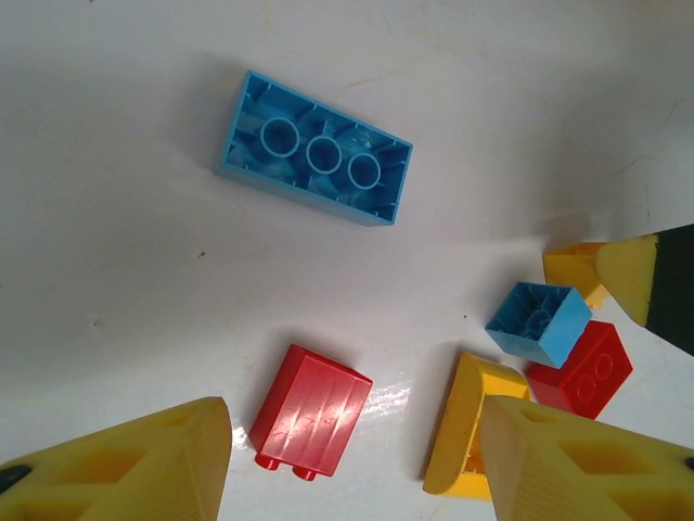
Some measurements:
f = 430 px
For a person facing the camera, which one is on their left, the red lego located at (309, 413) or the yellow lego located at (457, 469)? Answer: the yellow lego
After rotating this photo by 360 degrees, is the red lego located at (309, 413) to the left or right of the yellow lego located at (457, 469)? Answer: left
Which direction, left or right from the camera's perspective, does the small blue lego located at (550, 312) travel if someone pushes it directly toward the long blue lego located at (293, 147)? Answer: left
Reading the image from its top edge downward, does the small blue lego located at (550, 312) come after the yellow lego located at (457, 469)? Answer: no
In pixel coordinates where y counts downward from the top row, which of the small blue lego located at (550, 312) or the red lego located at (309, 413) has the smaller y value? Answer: the small blue lego
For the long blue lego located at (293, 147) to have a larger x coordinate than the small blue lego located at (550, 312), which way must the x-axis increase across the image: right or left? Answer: left
